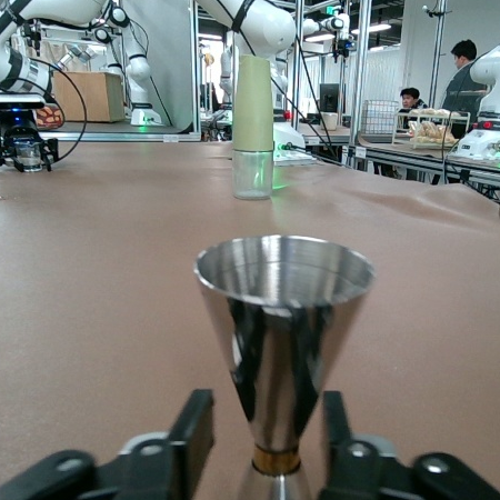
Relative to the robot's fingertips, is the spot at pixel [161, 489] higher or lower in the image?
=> lower
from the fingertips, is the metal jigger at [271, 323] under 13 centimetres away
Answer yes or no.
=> yes
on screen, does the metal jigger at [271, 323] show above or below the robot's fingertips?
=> above
